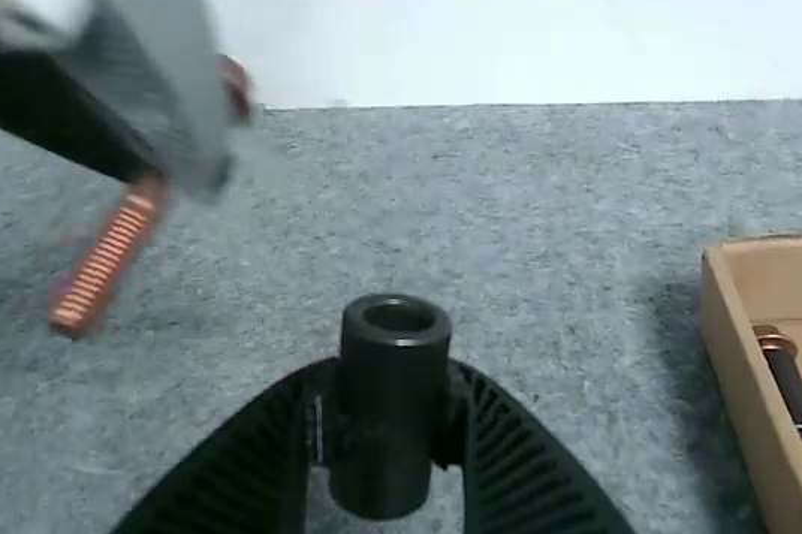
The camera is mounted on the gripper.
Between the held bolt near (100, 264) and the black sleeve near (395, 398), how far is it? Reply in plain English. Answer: Going straight from the black sleeve near (395, 398) to the held bolt near (100, 264) covers 63 mm.
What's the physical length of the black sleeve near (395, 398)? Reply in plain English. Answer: The longest measurement of the black sleeve near (395, 398) is around 40 mm.
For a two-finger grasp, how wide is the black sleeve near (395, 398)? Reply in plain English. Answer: Edge to edge, the black sleeve near (395, 398) spans 22 mm.
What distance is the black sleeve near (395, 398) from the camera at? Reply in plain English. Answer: The black sleeve near (395, 398) sits 112 mm from the camera.
